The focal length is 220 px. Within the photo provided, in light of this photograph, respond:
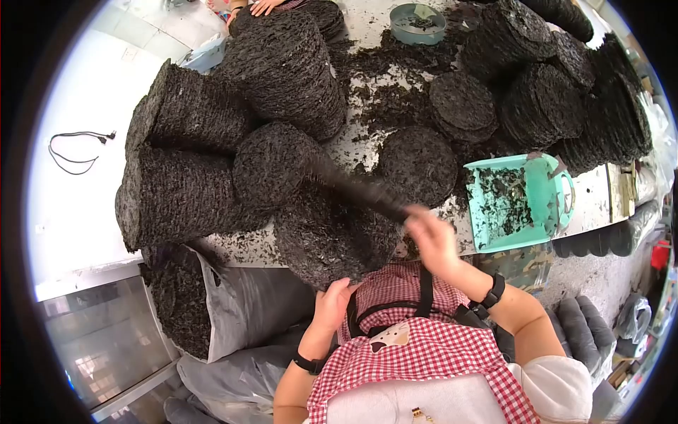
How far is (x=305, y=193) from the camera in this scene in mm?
392

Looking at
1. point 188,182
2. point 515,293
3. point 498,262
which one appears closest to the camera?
point 515,293

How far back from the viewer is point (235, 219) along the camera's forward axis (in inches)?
19.20

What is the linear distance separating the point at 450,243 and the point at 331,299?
20.3 centimetres

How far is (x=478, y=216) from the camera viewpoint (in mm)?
546

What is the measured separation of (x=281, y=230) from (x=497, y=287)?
369 millimetres

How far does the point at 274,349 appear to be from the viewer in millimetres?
686

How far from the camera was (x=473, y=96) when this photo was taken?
480mm

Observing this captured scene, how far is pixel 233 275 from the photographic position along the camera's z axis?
745 millimetres

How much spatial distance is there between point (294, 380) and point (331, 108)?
0.592 meters

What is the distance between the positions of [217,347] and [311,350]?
559 millimetres

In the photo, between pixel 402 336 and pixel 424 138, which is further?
pixel 424 138

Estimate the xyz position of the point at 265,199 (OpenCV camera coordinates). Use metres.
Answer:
(-0.197, -0.040, 0.425)

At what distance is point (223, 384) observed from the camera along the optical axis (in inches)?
19.86

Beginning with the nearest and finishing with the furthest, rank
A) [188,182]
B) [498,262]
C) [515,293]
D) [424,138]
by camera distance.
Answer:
[515,293], [188,182], [424,138], [498,262]

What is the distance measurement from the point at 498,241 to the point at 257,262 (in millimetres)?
776

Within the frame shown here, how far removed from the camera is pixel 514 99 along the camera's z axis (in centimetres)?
39.2

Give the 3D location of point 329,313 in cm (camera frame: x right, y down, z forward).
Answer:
(-4.7, 15.1, 32.0)

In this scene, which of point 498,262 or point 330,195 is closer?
point 330,195

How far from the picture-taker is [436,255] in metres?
0.303

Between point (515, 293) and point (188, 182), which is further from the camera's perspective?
point (188, 182)

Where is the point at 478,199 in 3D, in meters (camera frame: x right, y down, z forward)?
(0.336, -0.053, 0.544)

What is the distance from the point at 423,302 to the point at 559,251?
1.409m
